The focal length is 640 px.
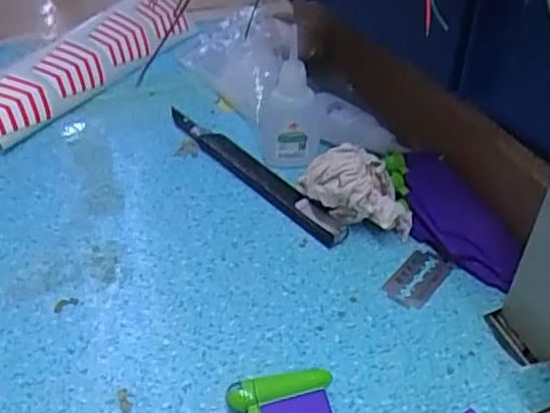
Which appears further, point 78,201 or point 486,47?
point 78,201

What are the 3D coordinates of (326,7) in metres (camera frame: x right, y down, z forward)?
(0.035, -0.138, 0.443)

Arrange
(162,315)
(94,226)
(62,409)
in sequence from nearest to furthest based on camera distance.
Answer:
(62,409) → (162,315) → (94,226)

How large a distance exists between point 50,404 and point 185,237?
113 millimetres

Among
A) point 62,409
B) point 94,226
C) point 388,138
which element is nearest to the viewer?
point 62,409

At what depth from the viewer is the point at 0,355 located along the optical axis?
0.286m

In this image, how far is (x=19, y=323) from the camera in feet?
0.987

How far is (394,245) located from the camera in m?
0.345

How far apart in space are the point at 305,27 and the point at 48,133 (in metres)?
0.201

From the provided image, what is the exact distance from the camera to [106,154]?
401mm

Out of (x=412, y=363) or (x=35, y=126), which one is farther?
(x=35, y=126)

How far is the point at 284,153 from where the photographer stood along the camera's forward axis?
39.0 cm

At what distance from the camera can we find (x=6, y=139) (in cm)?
39.5

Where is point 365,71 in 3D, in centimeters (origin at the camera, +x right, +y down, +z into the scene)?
(6.2, -9.3, 44.0)

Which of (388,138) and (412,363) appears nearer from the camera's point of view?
(412,363)

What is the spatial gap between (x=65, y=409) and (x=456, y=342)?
175 mm

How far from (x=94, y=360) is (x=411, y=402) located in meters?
0.140

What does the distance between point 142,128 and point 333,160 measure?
0.149m

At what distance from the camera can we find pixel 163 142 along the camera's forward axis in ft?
1.364

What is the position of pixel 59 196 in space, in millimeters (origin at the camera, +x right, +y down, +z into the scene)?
(-124, -5, 369)

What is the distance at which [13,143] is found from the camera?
1.321 ft

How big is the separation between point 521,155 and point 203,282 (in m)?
0.170

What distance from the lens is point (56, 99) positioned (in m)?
0.425
